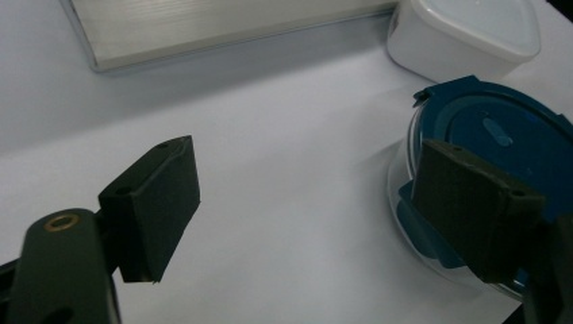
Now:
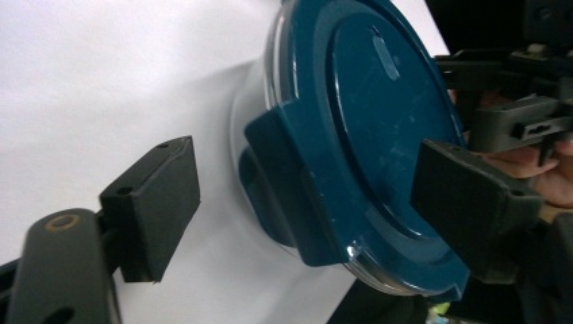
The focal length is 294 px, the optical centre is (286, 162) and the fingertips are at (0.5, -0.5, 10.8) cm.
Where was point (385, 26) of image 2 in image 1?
[504, 108]
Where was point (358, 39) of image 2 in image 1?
[469, 123]
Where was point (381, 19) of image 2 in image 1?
[502, 104]
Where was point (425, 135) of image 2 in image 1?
[543, 185]
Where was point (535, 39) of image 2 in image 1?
out of view
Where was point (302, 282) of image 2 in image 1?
[456, 301]
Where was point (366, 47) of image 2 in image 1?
[476, 127]
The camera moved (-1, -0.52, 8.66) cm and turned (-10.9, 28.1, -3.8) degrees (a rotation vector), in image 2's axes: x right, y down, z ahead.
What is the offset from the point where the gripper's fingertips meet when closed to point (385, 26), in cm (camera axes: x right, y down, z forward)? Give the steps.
Match in image 1: (504, 108)
Lens distortion: small
Corrected for the turn = (504, 108) rotated by (10.9, -28.1, 3.8) degrees = (338, 72)
Parallax in x = 338 - 385 = -47 px
Pixels from centre = 338 - 286 = 52 px
Depth = (focal length * move right - pixels from centre * move ahead) / parallax = (294 * (-1) - 52 * 8.66) / (-47) = (-294 - 450.32) / (-47) = -744.32 / (-47) = 15.8 cm
Right of the camera = (x - centre x) * depth / focal length = (385 - 286) * 15.8 / 294 = 5.3 cm
Down from the camera = (y - centre y) * depth / focal length = (26 - 162) * 15.8 / 294 = -7.3 cm
From the fingertips = (right, down, depth) - fingertips = (5.3, -7.3, 15.8) - (0.5, -0.5, 10.8) = (4.8, -6.8, 5.0) cm
Between the fingers? no
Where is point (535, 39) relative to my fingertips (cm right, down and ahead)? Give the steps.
Match in image 1: out of view, so can't triangulate
Estimated depth ≈ 20.7 cm
Right of the camera ≈ 17.7 cm
Down from the camera ≈ -8.7 cm
From the fingertips = (right, down, depth) - fingertips = (17.7, -8.7, 20.7) - (0.5, -0.5, 10.8) = (17.2, -8.2, 9.9) cm
Between the fingers? no
